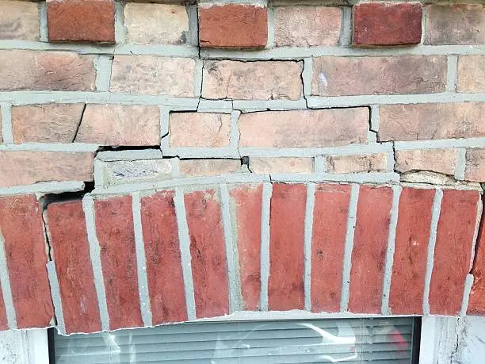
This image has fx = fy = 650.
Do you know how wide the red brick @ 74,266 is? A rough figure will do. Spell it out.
Fifty-five millimetres
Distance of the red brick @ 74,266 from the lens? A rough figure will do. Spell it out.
One thousand forty-six millimetres
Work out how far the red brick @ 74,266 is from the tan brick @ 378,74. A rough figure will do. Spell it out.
Five hundred eighty-three millimetres
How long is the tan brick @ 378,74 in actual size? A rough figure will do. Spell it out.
Two hundred fourteen millimetres
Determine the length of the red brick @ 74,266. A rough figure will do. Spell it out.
Two hundred eleven millimetres
